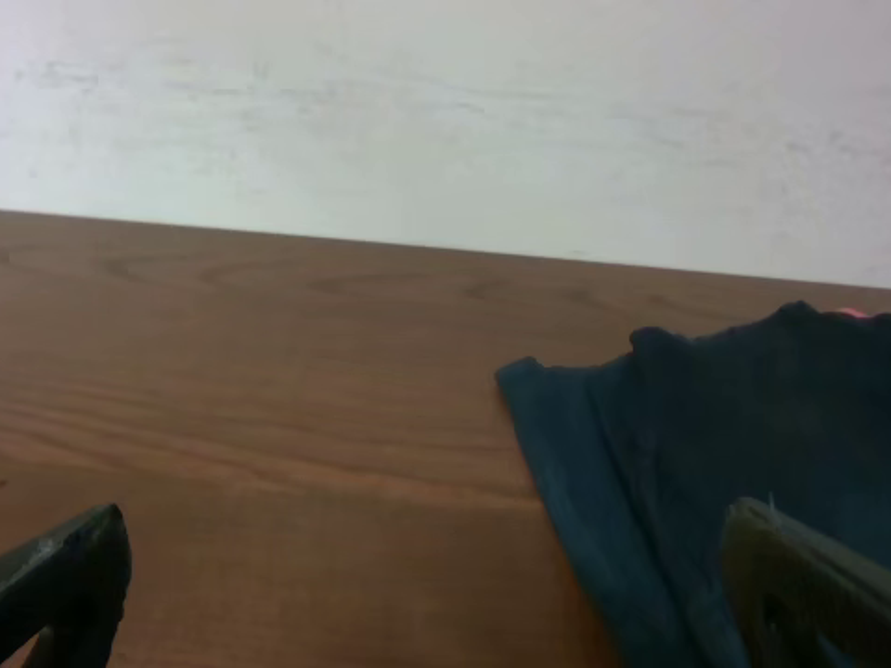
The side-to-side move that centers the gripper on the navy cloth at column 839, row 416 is 25.6 centimetres to the right.
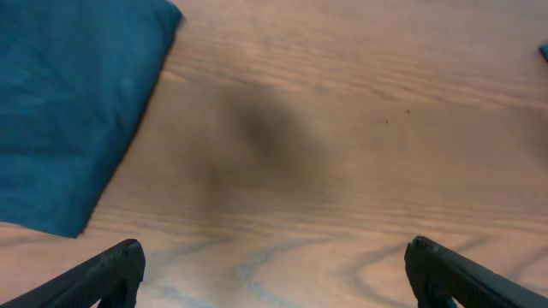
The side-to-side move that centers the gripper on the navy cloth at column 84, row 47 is 19.7 centimetres to the left.
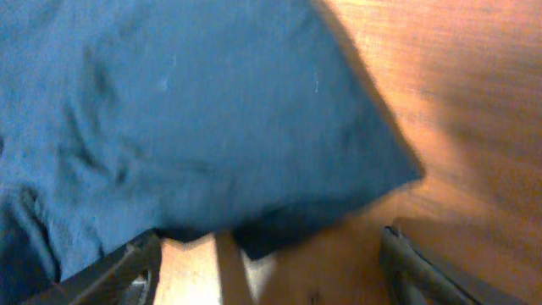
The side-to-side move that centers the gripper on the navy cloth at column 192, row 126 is 3.7 centimetres to the left.
